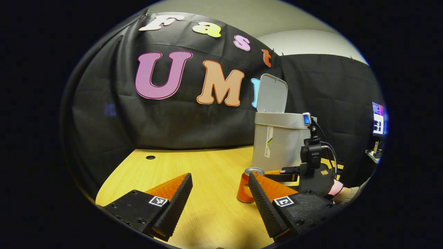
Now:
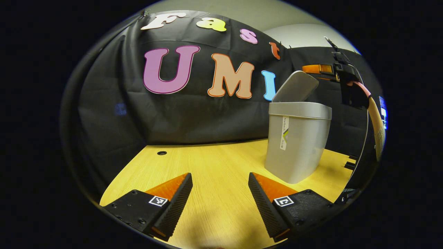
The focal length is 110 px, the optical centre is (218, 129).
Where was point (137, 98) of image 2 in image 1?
[128, 102]
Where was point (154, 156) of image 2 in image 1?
[143, 160]
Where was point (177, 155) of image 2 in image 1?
[165, 160]
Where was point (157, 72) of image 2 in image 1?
[149, 77]
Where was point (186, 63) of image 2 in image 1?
[177, 69]
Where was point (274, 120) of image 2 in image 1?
[259, 129]
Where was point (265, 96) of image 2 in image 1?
[253, 104]
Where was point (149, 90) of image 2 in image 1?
[140, 94]
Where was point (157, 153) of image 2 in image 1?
[146, 157]
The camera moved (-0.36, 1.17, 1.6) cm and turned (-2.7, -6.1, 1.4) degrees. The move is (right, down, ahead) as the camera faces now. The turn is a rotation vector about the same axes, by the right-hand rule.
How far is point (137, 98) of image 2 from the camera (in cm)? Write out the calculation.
In image 1: (128, 102)
Lens distortion: too large to triangulate
Depth by eye ≈ 42.3 cm
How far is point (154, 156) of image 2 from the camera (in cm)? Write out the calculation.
In image 1: (143, 160)
Lens distortion: too large to triangulate
Depth by eye ≈ 45.2 cm
